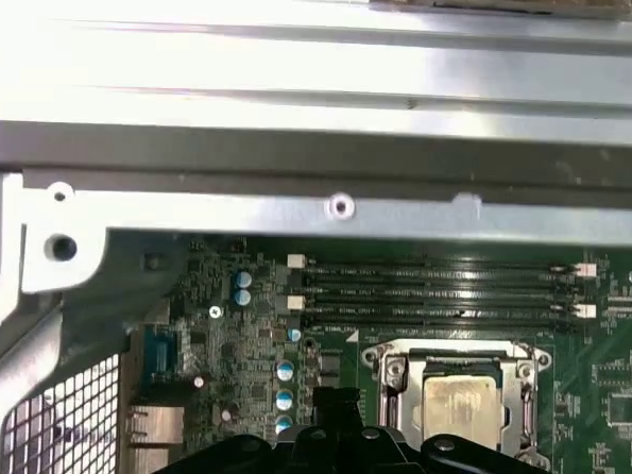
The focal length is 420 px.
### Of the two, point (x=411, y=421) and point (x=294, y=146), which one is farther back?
point (x=411, y=421)

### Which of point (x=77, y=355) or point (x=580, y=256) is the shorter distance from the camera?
point (x=77, y=355)

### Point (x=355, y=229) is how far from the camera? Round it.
3 inches

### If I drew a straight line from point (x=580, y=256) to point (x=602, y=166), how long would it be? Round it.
7 inches

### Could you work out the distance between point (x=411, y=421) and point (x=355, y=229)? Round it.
7 inches

